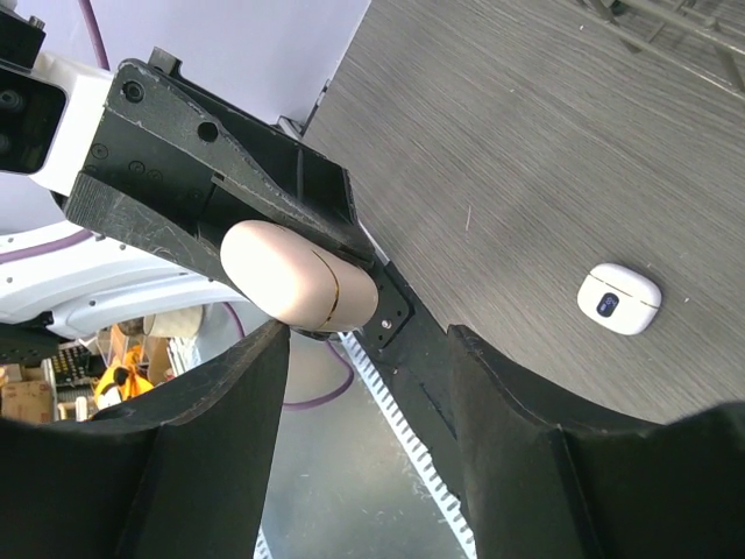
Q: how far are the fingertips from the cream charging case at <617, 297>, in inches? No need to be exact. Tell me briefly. Measured at the fingertips, my distance to the cream charging case at <617, 297> is 10 in.
